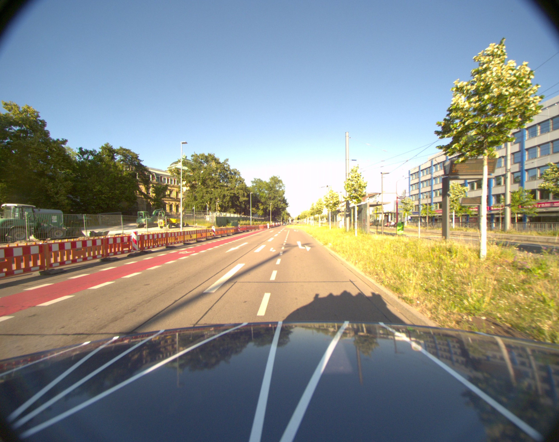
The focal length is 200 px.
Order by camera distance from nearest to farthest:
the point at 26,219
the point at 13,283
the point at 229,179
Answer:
the point at 13,283
the point at 26,219
the point at 229,179

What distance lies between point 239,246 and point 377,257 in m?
9.08

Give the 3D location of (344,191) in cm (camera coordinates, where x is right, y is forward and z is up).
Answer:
(502, 1540, 252)

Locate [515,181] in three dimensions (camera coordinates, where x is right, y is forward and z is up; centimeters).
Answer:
(3944, 3291, 691)

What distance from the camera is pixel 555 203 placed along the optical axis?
27673mm

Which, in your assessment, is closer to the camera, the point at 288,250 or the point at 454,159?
the point at 454,159

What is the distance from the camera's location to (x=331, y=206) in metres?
24.8

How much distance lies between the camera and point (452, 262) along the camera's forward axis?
5.60 metres

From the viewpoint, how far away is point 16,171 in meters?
29.2

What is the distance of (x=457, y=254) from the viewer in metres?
5.61

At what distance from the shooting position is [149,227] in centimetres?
3111

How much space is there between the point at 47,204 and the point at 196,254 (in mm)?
33568

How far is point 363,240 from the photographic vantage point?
1237 cm

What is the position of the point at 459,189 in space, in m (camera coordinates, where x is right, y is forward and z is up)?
(21.27, 23.30, 3.96)

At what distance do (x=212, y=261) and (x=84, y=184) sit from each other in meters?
37.0

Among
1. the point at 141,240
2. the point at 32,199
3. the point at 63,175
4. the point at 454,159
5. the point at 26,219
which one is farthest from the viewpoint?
the point at 63,175

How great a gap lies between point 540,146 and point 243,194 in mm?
59878

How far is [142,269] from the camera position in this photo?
757 cm

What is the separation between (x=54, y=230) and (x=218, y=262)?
16.4 meters

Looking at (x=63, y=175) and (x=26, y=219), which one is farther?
(x=63, y=175)

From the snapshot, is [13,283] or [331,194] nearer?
[13,283]

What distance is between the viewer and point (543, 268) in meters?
3.80

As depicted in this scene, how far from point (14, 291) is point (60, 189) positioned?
33944 mm
